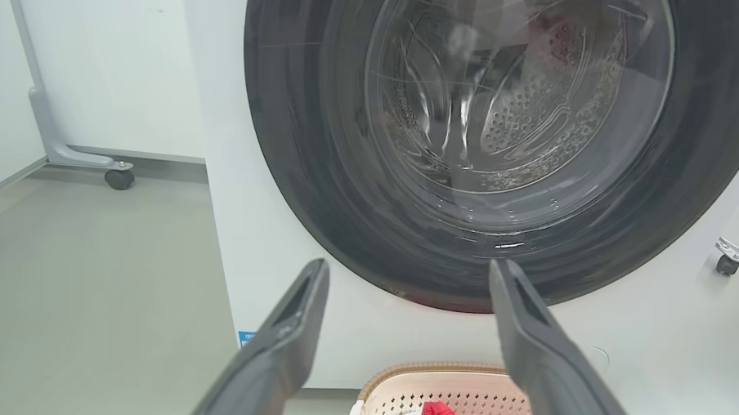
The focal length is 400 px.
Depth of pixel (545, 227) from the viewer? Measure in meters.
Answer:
0.455 m
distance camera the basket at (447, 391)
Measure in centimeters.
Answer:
50.3 cm
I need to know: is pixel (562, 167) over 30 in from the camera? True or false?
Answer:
false
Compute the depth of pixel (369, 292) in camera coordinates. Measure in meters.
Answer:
0.507 m
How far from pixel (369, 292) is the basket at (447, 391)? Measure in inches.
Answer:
6.8 in
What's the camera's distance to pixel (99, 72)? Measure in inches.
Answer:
46.6 in
